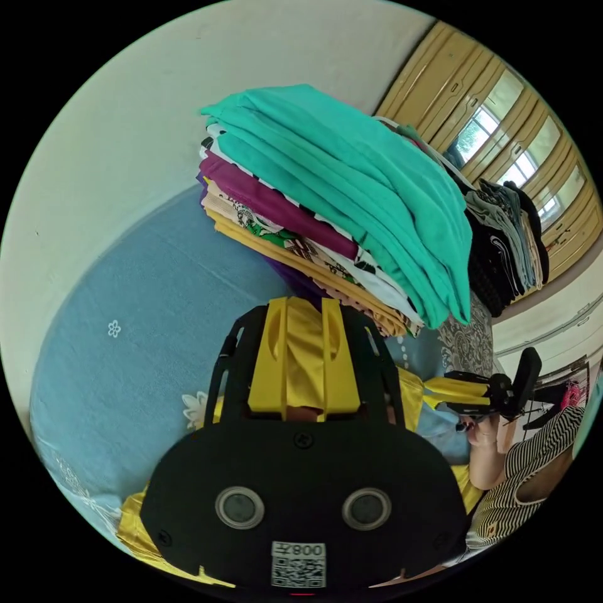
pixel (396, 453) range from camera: 0.041 m.
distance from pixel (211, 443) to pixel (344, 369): 0.061 m.
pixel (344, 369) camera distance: 0.076 m.
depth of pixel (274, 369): 0.075 m.
